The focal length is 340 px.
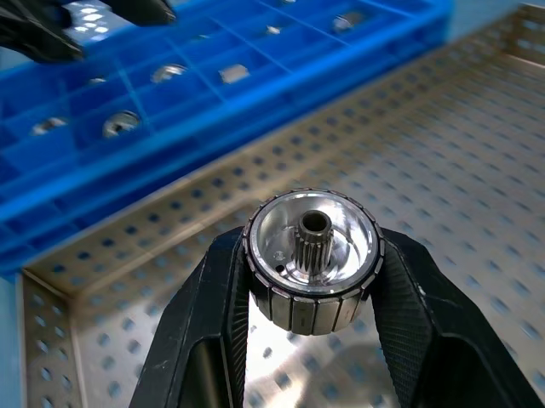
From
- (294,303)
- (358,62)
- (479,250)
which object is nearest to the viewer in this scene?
(294,303)

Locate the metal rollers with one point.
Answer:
[312, 259]

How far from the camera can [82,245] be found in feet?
0.622

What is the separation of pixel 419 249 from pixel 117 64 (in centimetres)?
37.2

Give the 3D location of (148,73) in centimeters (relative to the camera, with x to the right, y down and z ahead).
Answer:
(-11.5, -12.7, 31.7)

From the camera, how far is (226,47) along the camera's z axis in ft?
1.112

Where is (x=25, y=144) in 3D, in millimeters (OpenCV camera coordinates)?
(-193, -48, 260)

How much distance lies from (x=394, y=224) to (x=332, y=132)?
0.083 metres

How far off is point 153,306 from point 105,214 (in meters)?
0.065

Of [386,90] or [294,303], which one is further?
[386,90]

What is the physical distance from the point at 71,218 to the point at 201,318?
0.557 ft

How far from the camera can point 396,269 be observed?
7.4cm

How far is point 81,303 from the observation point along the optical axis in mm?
201

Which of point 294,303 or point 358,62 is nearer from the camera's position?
point 294,303

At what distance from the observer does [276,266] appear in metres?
0.084

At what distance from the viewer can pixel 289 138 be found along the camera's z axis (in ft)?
0.728

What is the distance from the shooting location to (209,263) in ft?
0.245

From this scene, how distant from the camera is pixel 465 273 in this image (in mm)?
170
